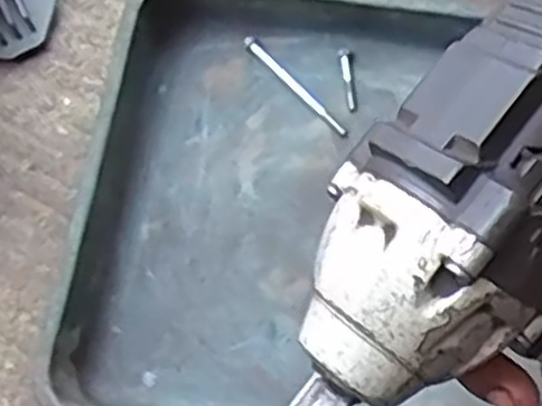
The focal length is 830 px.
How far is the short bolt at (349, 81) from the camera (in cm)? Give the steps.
Opposite edges: (345, 49), (351, 112)
Physical size ≈ 4.0 cm
Size in the image = √((351 - 345)² + (112 - 49)²) = 63 px
Depth = focal length · physical size / size in the image = 830 · 4.0 / 63 = 52.7 cm
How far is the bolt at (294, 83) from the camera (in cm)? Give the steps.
Opposite edges: (245, 37), (346, 137)
Physical size ≈ 9.1 cm
Size in the image = √((346 - 245)² + (137 - 37)²) = 142 px
Depth = focal length · physical size / size in the image = 830 · 9.1 / 142 = 53.2 cm
